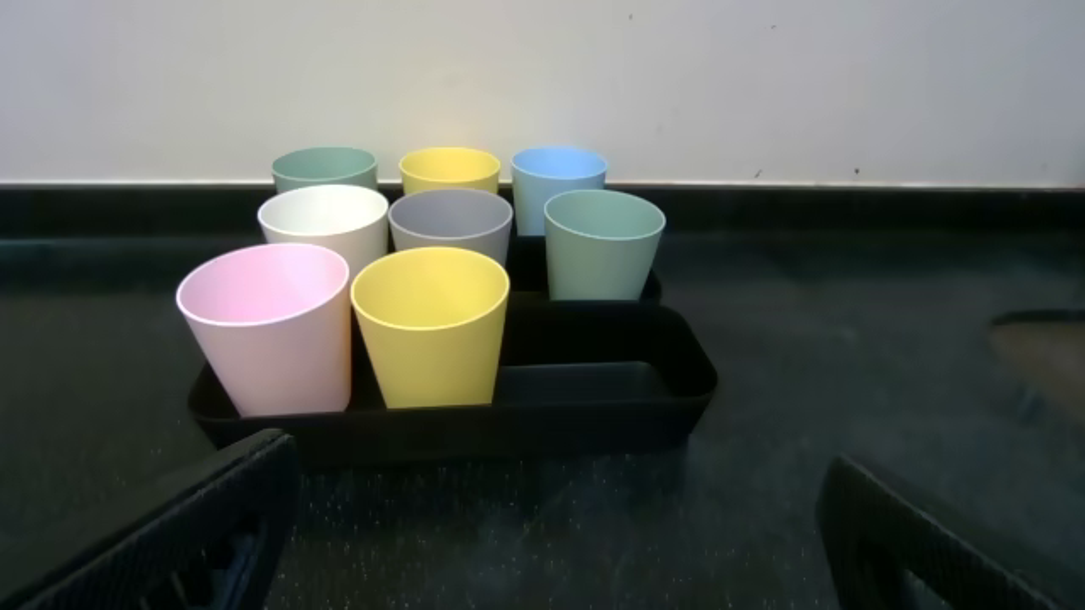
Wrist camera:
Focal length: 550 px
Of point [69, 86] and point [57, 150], point [57, 150] is lower.
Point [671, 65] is 15.1 cm above the work surface.
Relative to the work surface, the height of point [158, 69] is 13.9 cm.
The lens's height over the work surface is 22.2 cm.
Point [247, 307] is 6.6 cm above the work surface.
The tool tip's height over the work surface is 14.0 cm.
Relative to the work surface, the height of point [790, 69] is 15.0 cm.
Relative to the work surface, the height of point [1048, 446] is 0.0 cm.
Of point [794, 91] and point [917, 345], point [917, 345] is lower.
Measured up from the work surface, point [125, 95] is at 12.0 cm.
